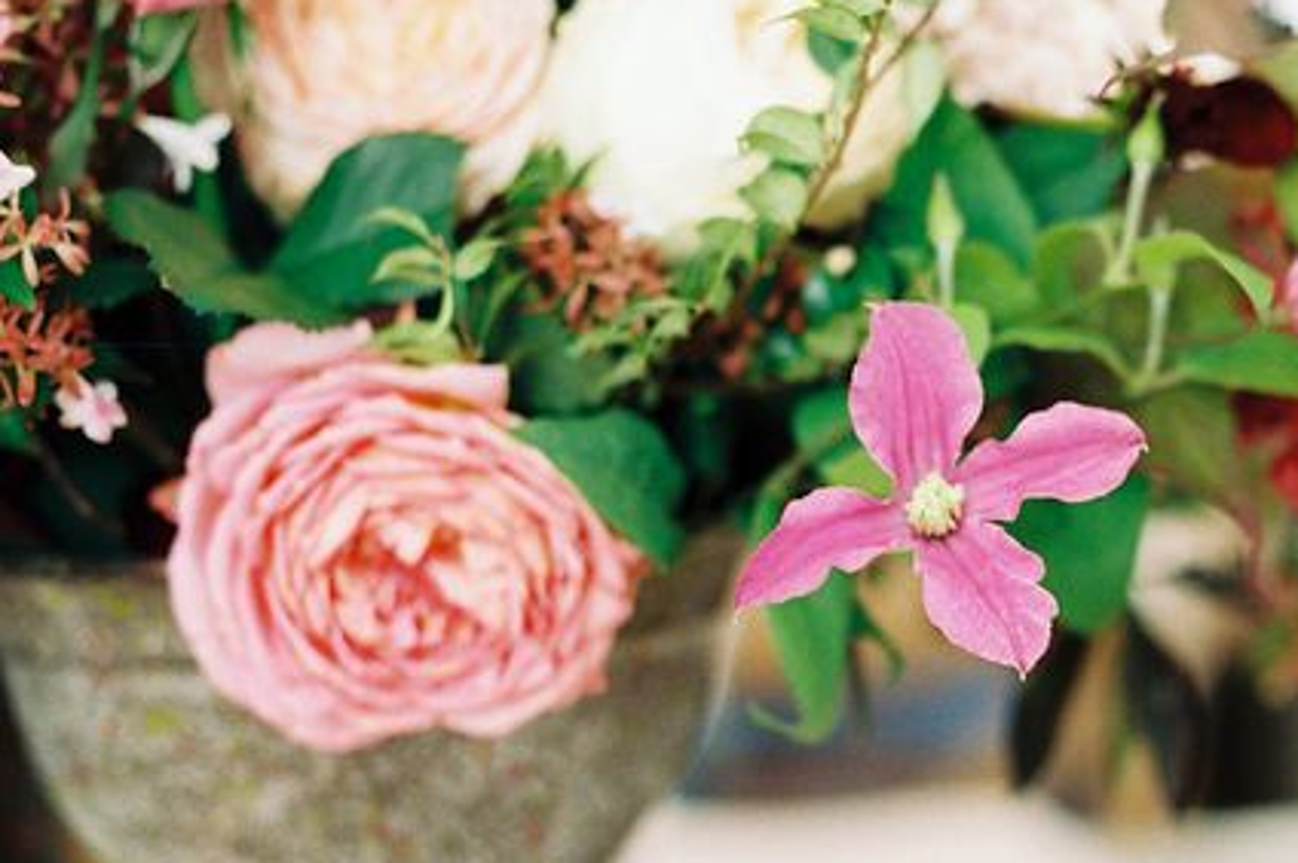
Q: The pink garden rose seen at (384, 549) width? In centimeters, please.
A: 8.7
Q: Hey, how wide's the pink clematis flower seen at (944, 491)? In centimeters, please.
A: 7.3
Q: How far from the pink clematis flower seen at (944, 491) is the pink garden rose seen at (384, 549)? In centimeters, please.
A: 13.1
